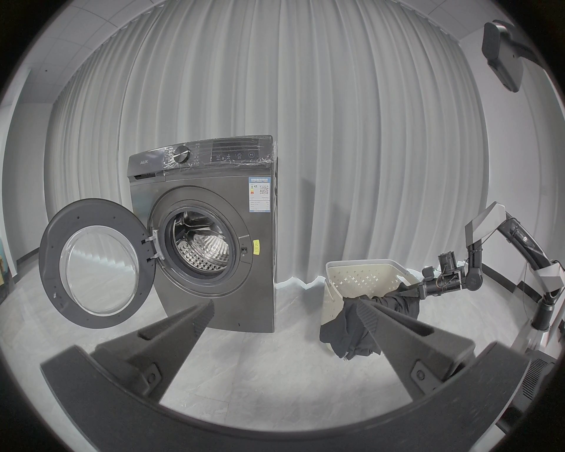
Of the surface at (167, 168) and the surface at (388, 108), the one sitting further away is the surface at (388, 108).
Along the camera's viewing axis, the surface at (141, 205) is 48.1 cm out.
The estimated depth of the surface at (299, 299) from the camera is 93.5 cm.
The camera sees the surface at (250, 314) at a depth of 61.7 cm.
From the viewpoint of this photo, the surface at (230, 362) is 50.5 cm away.
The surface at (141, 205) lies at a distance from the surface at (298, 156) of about 85.1 cm.
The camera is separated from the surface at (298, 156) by 88.1 cm.
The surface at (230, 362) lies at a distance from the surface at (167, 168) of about 81.5 cm.
